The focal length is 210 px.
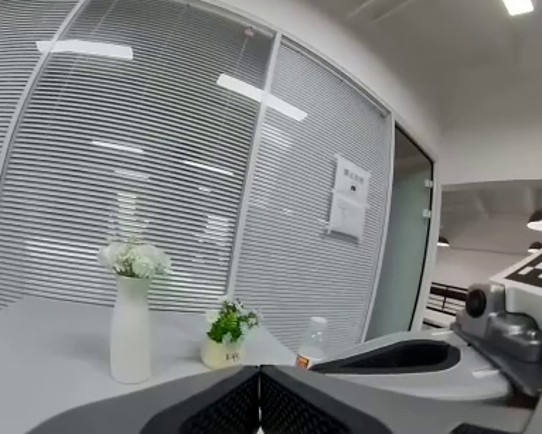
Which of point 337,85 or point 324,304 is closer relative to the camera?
point 324,304

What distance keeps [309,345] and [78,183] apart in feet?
3.34

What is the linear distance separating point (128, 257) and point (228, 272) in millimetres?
642

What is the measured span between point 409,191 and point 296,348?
2108 millimetres

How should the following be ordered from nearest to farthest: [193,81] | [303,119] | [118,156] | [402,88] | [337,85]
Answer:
[118,156] < [193,81] < [303,119] < [337,85] < [402,88]

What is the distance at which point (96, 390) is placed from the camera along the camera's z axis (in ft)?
0.82

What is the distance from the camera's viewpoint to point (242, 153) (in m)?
1.04

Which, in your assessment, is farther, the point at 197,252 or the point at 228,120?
the point at 228,120

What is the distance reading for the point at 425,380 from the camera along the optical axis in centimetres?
7.5

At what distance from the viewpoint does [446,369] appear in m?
0.08

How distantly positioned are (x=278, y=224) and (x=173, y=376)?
853 millimetres

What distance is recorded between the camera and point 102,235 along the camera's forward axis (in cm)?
72.6

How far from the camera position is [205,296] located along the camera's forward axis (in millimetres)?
907

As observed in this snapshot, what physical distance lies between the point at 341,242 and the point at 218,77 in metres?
1.18

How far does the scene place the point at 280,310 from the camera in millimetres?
1090

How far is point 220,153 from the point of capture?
0.99 meters

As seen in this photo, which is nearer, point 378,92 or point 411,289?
point 378,92

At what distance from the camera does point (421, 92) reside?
80.04 inches

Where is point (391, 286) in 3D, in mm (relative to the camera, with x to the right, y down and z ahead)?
(1320, 711, 2068)

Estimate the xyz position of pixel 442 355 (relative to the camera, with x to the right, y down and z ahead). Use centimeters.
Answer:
(11.4, 8.4, 9.9)

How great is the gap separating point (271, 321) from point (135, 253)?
894 millimetres

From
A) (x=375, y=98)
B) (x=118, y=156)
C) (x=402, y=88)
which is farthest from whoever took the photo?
(x=402, y=88)

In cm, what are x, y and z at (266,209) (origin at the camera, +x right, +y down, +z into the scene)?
(-2.1, -3.7, 109.0)
